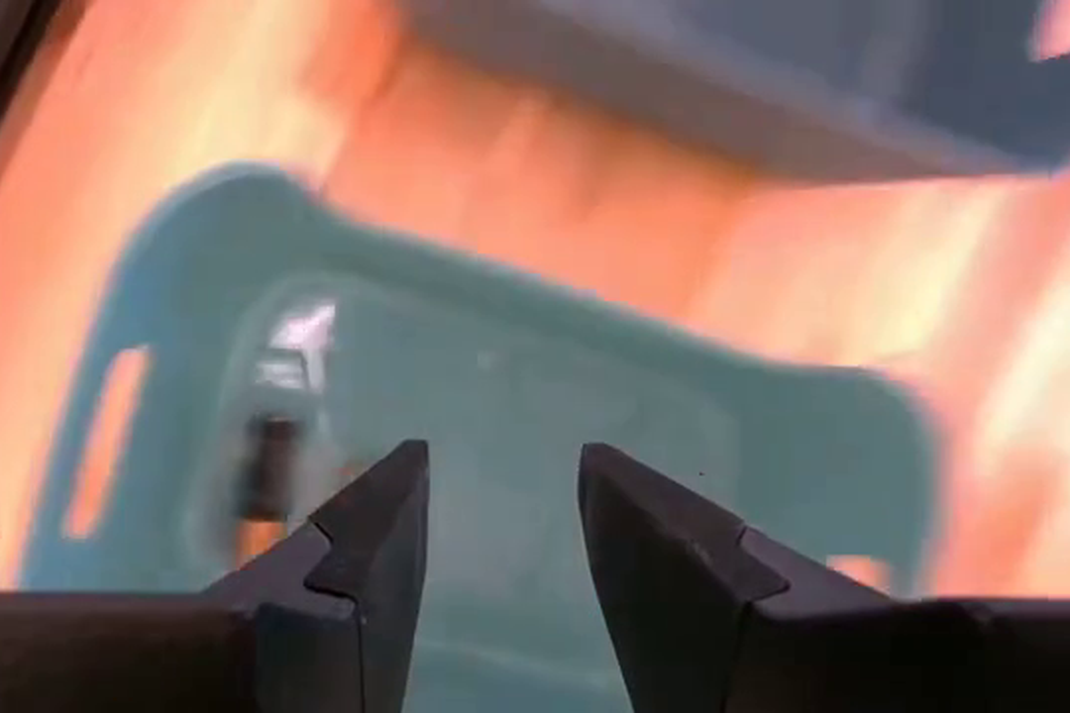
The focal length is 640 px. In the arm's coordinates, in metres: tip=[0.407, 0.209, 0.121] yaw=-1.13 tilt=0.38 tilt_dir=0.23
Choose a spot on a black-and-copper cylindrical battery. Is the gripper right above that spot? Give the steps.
Black-and-copper cylindrical battery: at (262, 502)
Spot straight below the gripper: (456, 426)
Offset right in the picture ≈ -0.063 m
Offset up in the picture ≈ -0.023 m
Picture right, in the arm's axes = (cos(yaw), sin(yaw)) = (cos(-1.13), sin(-1.13)) = (0.427, -0.904)
Picture up, in the arm's axes = (-sin(yaw), cos(yaw)) = (0.904, 0.427)
Move = offset right · picture right + offset up · picture up = -0.063 · (0.427, -0.904) + (-0.023) · (0.904, 0.427) = (-0.048, 0.047) m
Target = tip + move = (0.407, 0.209) + (-0.048, 0.047) = (0.359, 0.256) m
Length of the move = √((-0.048)² + 0.047²) = 0.067 m
Lined up (within 0.02 m)? 0.067 ≥ 0.02, so no
